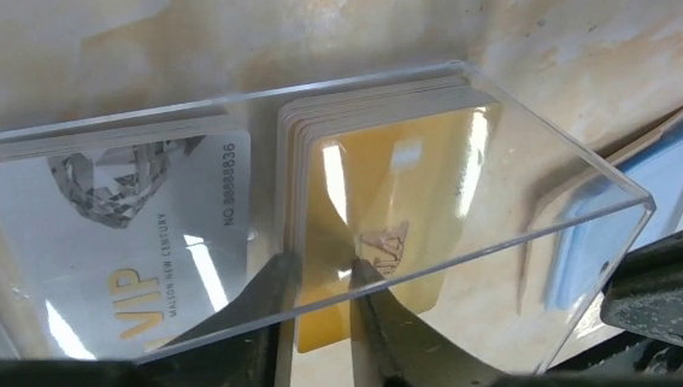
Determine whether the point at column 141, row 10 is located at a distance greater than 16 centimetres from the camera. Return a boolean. False
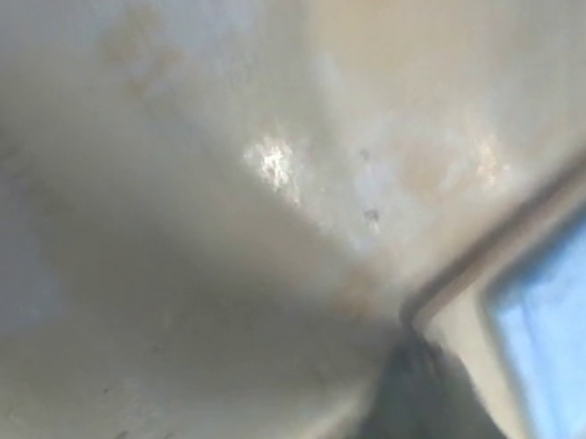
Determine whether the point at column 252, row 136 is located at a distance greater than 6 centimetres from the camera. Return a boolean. True
